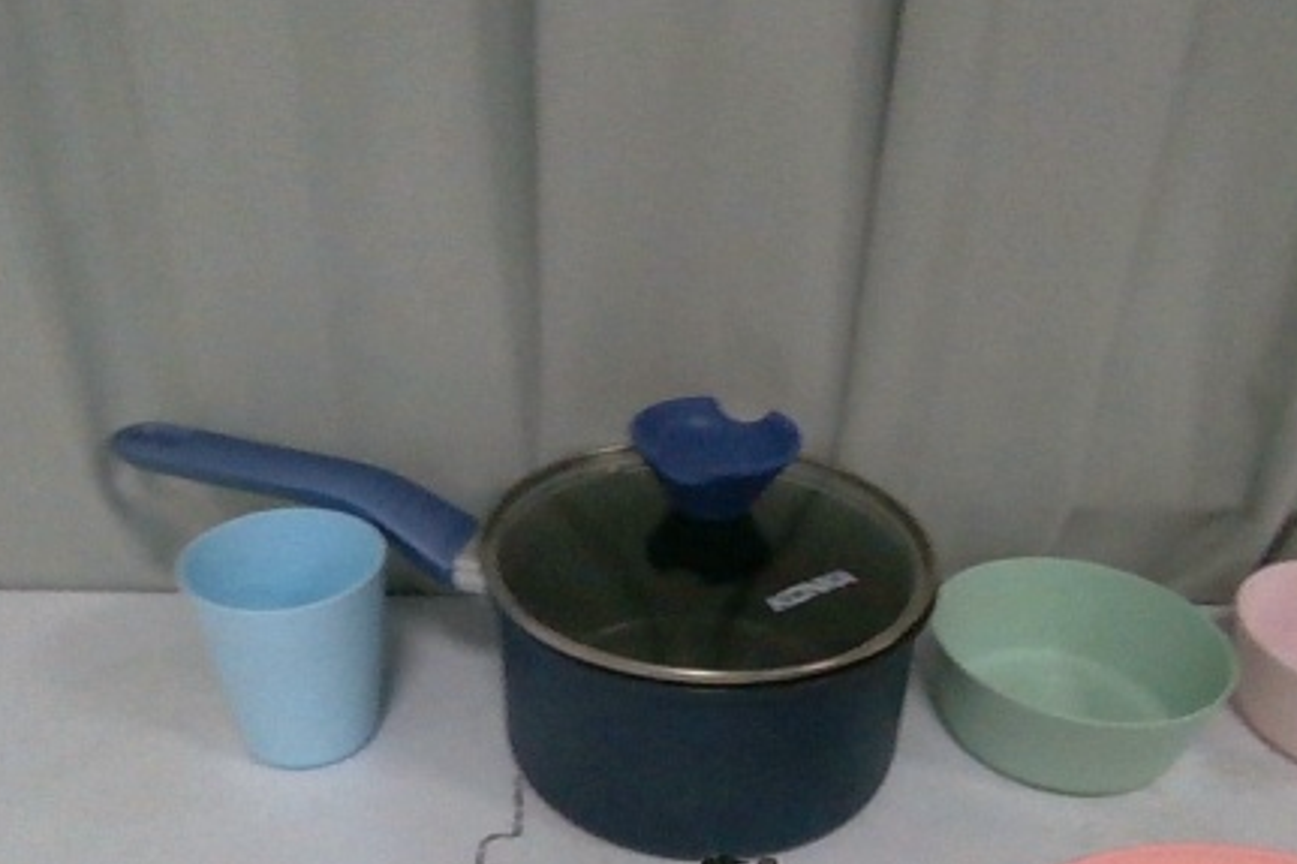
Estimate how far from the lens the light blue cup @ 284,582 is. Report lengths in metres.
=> 0.486 metres
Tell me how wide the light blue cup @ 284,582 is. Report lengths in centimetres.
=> 6.3 centimetres
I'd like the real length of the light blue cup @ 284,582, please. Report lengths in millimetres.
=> 102 millimetres
